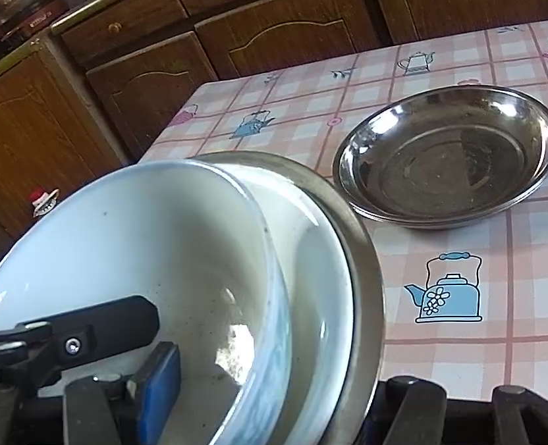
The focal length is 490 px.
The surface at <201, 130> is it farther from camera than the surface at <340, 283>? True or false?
true
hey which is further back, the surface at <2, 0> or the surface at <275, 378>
the surface at <2, 0>
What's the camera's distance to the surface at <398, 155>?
45.6 centimetres
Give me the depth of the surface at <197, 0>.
89.3 centimetres
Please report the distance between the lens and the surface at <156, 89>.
108.1 centimetres
